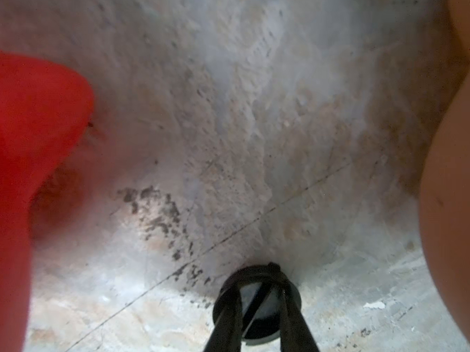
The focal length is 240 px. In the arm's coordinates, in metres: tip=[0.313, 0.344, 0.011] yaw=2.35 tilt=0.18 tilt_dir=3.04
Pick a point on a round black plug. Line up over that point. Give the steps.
Round black plug: pixel (254, 323)
Going straight down, the gripper lands at: (256, 306)
Error right in the image ≈ -0.001 m
Error up in the image ≈ -0.009 m
Image right, in the arm's axes = (cos(yaw), sin(yaw)) = (cos(2.35), sin(2.35)) = (-0.703, 0.711)
Image up, in the arm's axes = (-sin(yaw), cos(yaw)) = (-0.711, -0.703)
Move = error right · image right + error up · image up = -0.001 · (-0.703, 0.711) + (-0.009) · (-0.711, -0.703) = (0.007, 0.006) m
Target = tip + move = (0.313, 0.344) + (0.007, 0.006) = (0.320, 0.350) m
Length of the move = √(0.007² + 0.006²) = 0.009 m
Already lined up (within 0.02 m)? 0.009 < 0.02, so yes
